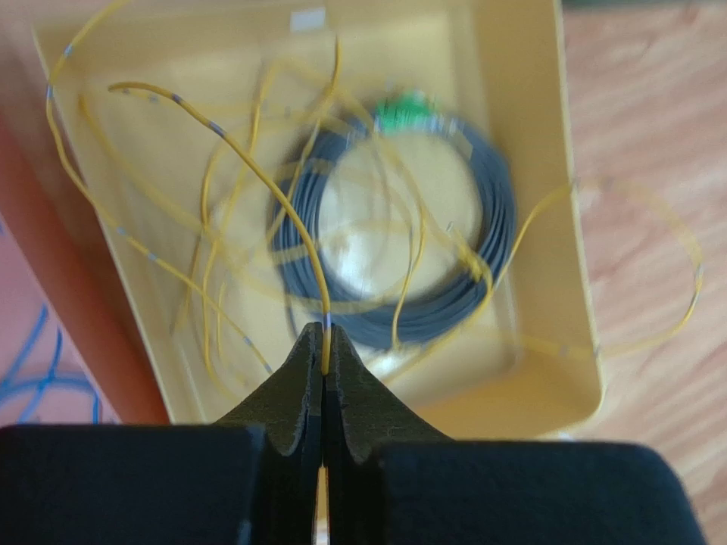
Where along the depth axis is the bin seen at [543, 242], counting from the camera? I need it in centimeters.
Roughly 23.6 cm
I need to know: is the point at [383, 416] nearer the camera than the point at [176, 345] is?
Yes
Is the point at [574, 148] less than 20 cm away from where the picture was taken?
No
